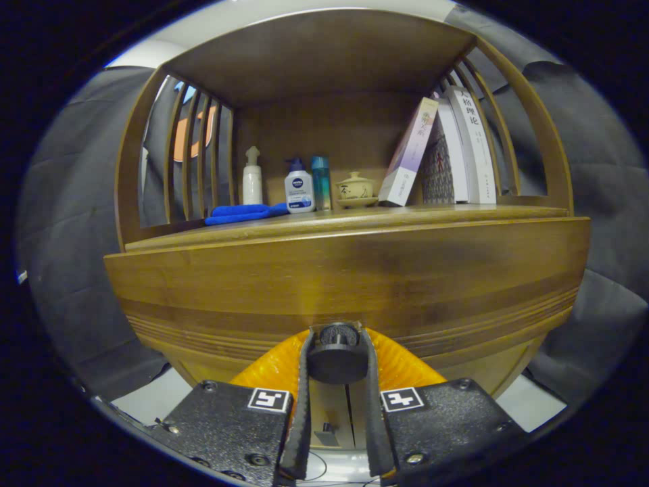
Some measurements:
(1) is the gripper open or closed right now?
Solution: open, at least partly
(2) Are the camera and the saucer near (357, 203) separated by more than 70 cm?
Solution: No
(3) How far off is the white pump bottle near (252, 179) from whoever took this picture? Use cm. Tell me briefly.
Solution: I'd estimate 48.1 cm.
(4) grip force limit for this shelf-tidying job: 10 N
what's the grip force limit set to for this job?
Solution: 10 N
(5) what's the real distance the point near (337, 362) to the white pump bottle near (252, 179)
Use cm. Tell me briefly.
Solution: Straight line: 48.8 cm.
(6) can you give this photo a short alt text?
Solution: a gripper faces a wooden shelf holding bottles, a lidded cup, books and a blue cloth.
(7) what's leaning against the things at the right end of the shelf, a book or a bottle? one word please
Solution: book
